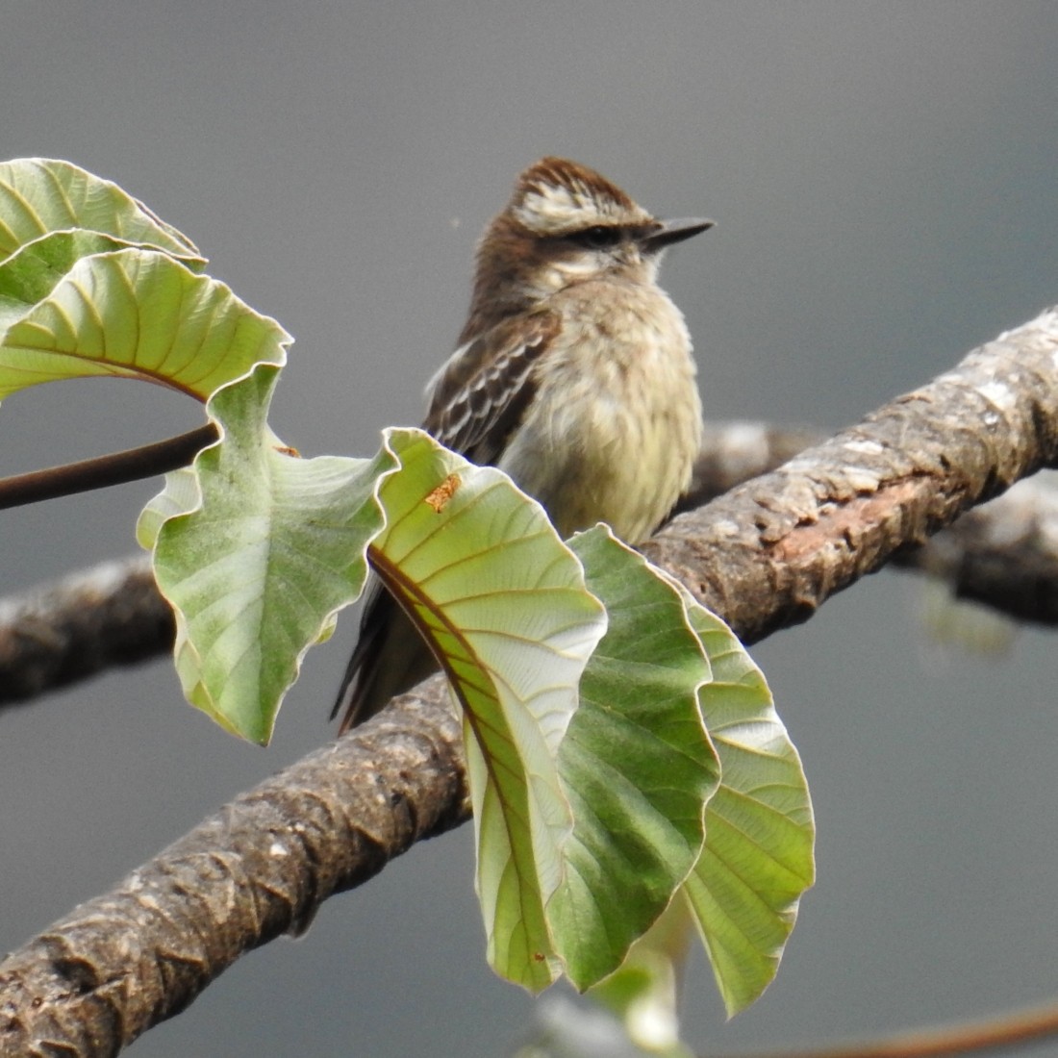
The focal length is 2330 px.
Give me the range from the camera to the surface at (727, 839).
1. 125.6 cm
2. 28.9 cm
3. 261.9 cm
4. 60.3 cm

2

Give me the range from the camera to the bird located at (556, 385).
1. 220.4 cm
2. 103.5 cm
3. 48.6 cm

3

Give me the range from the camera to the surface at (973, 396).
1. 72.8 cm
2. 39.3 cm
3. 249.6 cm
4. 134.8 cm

2

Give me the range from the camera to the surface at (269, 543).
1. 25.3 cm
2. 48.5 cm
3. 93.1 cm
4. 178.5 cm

1

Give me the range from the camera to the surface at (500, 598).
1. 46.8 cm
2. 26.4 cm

2

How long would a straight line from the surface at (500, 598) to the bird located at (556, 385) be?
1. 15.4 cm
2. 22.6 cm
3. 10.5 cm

2

